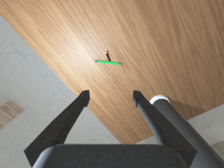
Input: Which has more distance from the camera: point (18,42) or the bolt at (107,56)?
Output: Point (18,42) lies farther out.
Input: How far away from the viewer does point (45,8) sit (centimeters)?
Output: Close to 34.8 cm.
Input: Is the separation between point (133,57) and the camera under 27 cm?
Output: nope
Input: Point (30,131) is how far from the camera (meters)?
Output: Close to 1.496 m.
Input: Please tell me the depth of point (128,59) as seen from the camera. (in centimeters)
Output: Its depth is about 41.5 cm.
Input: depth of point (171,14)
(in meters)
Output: Estimated at 0.355 m.
